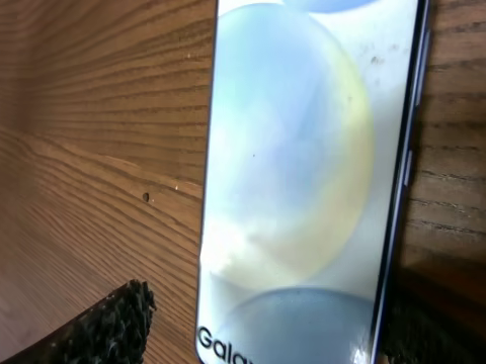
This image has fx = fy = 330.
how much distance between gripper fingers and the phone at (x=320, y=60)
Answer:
2.8 inches
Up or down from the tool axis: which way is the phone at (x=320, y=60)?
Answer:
up
